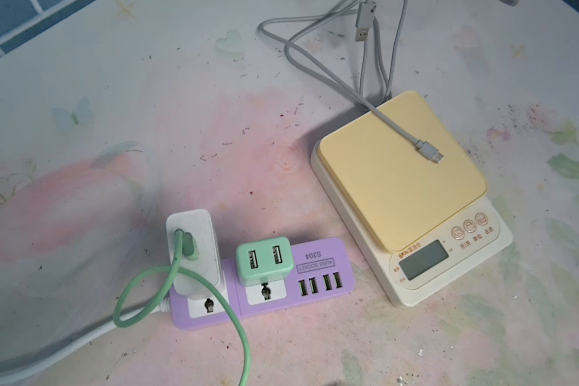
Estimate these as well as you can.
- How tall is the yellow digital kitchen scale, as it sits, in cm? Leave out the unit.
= 3.7
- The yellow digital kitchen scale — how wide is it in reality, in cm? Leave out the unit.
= 13.2
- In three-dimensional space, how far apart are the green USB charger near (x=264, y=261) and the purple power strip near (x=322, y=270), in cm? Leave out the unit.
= 6.9
